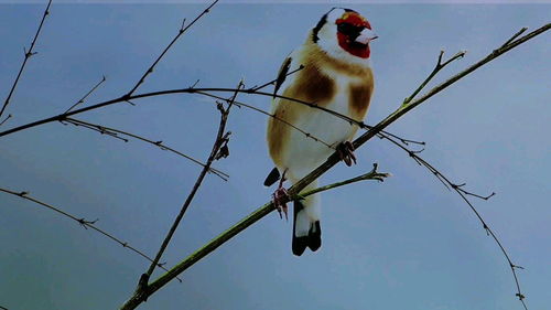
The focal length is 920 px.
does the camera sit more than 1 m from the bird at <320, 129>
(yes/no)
No.

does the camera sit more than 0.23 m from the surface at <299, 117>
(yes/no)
Yes.

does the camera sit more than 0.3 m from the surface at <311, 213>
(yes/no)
Yes.

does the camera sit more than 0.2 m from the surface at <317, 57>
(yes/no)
Yes.

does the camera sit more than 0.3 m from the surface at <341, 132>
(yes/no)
Yes.

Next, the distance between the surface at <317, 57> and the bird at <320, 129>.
3.8 cm.

